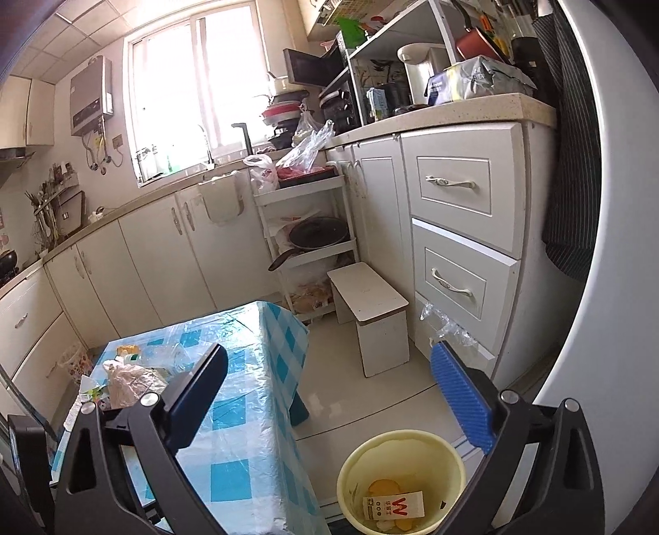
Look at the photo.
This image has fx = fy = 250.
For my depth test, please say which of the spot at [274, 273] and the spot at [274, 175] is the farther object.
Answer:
the spot at [274, 273]
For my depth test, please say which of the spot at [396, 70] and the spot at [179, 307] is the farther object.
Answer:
the spot at [179, 307]
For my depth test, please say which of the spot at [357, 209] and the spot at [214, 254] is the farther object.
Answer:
the spot at [214, 254]
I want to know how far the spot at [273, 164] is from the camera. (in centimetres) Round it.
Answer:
97 centimeters
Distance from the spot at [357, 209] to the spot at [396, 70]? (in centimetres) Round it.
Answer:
80 centimeters
